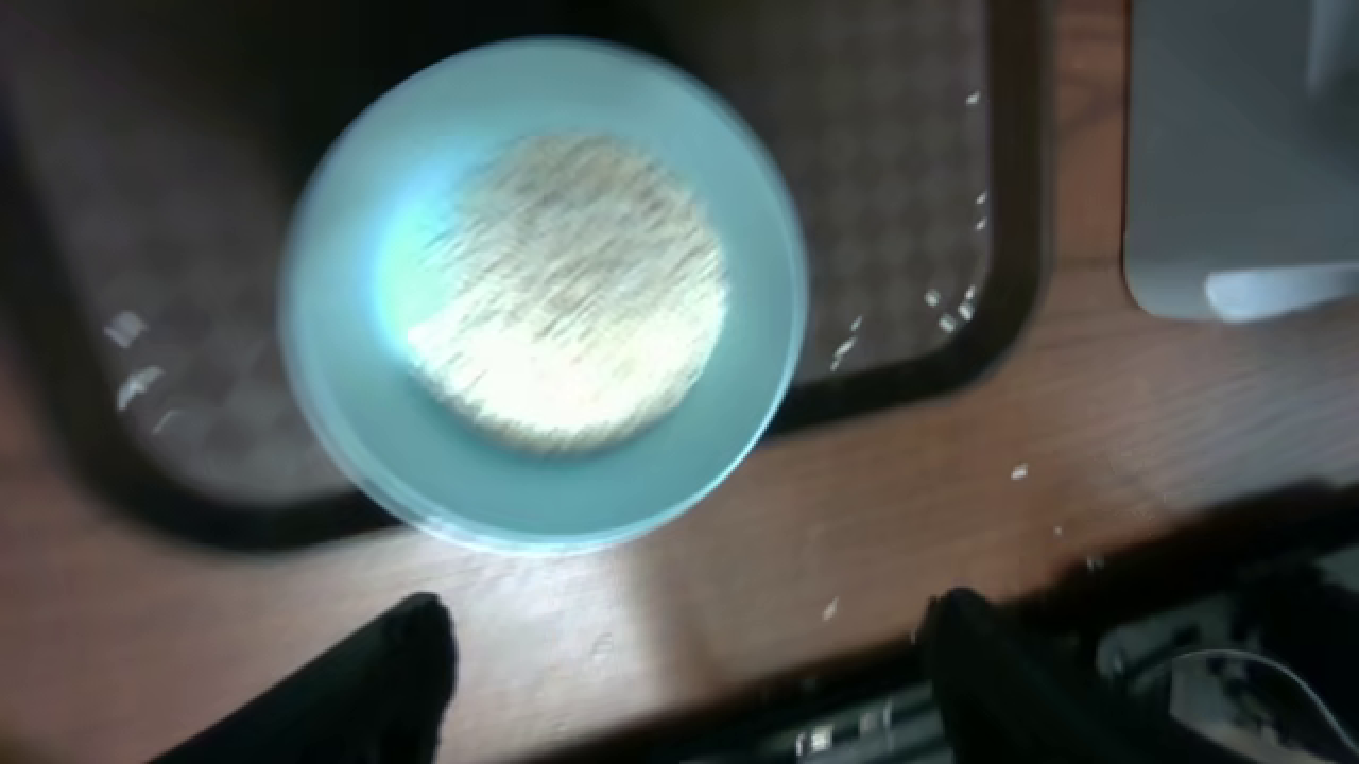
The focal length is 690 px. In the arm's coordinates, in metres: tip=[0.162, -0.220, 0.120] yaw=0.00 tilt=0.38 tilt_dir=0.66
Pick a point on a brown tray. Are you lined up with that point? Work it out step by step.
Brown tray: pixel (177, 105)
Spot straight below the gripper: (565, 415)
Gap right in the image ≈ -0.091 m
Gap up in the image ≈ 0.082 m
Image right, in the arm's axes = (cos(yaw), sin(yaw)) = (cos(0.00), sin(0.00)) = (1.000, 0.000)
Image up, in the arm's axes = (-sin(yaw), cos(yaw)) = (0.000, 1.000)
Move = gap right · image right + gap up · image up = -0.091 · (1.000, 0.000) + 0.082 · (0.000, 1.000) = (-0.091, 0.082) m
New position = tip + move = (0.162, -0.220) + (-0.091, 0.082) = (0.071, -0.138) m
Distance to move = √((-0.091)² + 0.082²) = 0.122 m
Lined up (within 0.02 m)? 0.122 ≥ 0.02, so no
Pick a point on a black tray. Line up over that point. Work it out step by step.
Black tray: pixel (899, 378)
Spot straight below the gripper: (565, 415)
Gap right in the image ≈ 0.118 m
Gap up in the image ≈ 0.002 m
Image right, in the arm's axes = (cos(yaw), sin(yaw)) = (cos(0.00), sin(0.00)) = (1.000, 0.000)
Image up, in the arm's axes = (-sin(yaw), cos(yaw)) = (0.000, 1.000)
Move = gap right · image right + gap up · image up = 0.118 · (1.000, 0.000) + 0.002 · (0.000, 1.000) = (0.118, 0.002) m
New position = tip + move = (0.162, -0.220) + (0.118, 0.002) = (0.280, -0.218) m
Distance to move = √(0.118² + 0.002²) = 0.118 m
Already lined up (within 0.02 m)? 0.118 ≥ 0.02, so no
